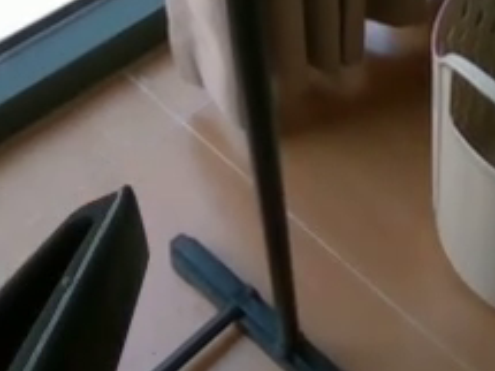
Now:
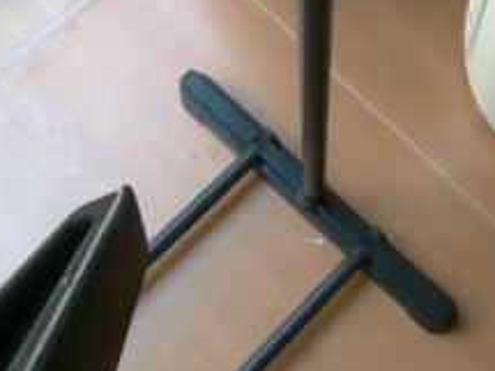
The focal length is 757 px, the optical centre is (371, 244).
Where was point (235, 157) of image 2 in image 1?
[217, 311]
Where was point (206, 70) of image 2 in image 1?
[195, 234]
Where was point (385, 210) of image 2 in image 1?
[361, 361]
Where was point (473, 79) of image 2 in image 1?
[443, 237]
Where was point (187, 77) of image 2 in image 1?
[177, 240]
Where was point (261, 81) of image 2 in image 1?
[246, 245]
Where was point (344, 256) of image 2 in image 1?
out of view
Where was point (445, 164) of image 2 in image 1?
[420, 317]
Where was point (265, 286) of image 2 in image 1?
out of view
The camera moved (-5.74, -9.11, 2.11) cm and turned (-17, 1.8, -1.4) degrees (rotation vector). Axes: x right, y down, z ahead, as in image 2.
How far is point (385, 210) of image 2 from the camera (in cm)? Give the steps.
Match in image 1: (361, 361)
Lens distortion: small
With the camera's turn undone = (361, 361) rotated by (17, -1.8, 1.4) degrees = (337, 134)
Shift in y = 134 − 210 = -76 px
Pixels from centre = 134 − 244 = -110 px
Depth = (focal length × move down − pixels from centre × move ahead) / shift = (757 × (-9.11) − (-110) × 2.11) / (-76) = (-6896.27 − (-232.1)) / (-76) = -6664.17 / (-76) = 87.7 cm
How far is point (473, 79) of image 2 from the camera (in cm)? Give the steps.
Match in image 1: (443, 237)
Lens distortion: small
With the camera's turn undone = (443, 237) rotated by (17, -1.8, 1.4) degrees = (425, 7)
Shift in y = 7 − 79 = -72 px
Pixels from centre = 7 − 244 = -237 px
Depth = (focal length × move down − pixels from centre × move ahead) / shift = (757 × (-9.11) − (-237) × 2.11) / (-72) = (-6896.27 − (-500.07)) / (-72) = -6396.2 / (-72) = 88.8 cm
